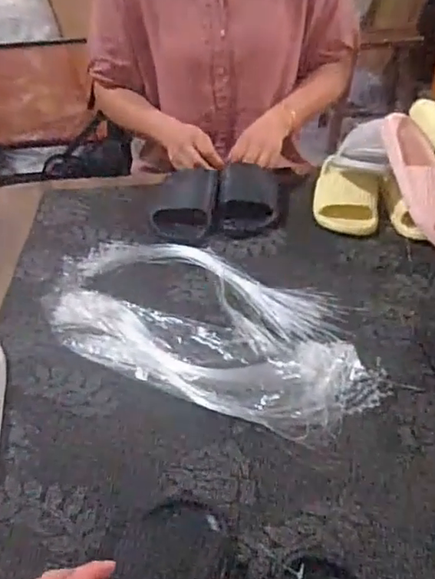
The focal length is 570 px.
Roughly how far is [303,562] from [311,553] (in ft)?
0.05

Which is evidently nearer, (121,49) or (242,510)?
(242,510)

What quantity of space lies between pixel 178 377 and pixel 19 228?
536 millimetres

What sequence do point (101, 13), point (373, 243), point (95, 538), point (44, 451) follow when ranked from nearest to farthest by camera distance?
point (95, 538)
point (44, 451)
point (373, 243)
point (101, 13)

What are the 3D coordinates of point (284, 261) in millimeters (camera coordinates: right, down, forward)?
(103, -43, 914)

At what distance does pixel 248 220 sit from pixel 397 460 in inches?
18.17

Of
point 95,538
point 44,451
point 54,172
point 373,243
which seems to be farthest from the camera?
point 54,172

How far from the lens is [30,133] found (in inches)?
92.64

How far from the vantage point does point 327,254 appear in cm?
92.8

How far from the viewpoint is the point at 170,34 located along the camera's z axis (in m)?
1.08

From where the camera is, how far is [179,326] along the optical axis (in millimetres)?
773

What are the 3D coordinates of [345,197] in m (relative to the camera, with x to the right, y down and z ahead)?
(0.213, -0.153, 0.991)

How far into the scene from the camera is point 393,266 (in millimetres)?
892

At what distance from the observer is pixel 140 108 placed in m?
1.13

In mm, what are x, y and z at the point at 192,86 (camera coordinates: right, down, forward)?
(-50, -384, 1103)

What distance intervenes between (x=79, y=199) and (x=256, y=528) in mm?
666

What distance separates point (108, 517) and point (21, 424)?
0.17m

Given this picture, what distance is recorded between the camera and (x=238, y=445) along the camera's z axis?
0.64 metres

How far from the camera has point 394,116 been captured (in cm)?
95.2

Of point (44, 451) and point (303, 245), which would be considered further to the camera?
point (303, 245)

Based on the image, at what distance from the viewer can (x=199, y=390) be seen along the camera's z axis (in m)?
0.69

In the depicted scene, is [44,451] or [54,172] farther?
[54,172]

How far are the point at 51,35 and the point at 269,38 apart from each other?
5.380ft
